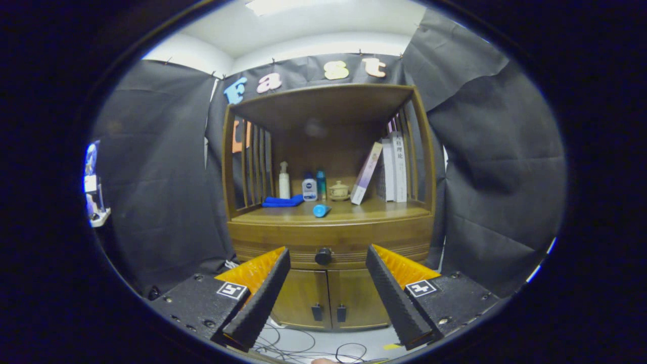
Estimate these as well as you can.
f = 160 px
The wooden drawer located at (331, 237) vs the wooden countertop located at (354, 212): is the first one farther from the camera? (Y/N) N
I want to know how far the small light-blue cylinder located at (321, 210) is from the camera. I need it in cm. 39.4 cm
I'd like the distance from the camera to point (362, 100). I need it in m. 0.438 m
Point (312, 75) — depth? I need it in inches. 41.7 in
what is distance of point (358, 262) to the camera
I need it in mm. 341 mm
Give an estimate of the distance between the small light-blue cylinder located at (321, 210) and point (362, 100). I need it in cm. 39.8 cm
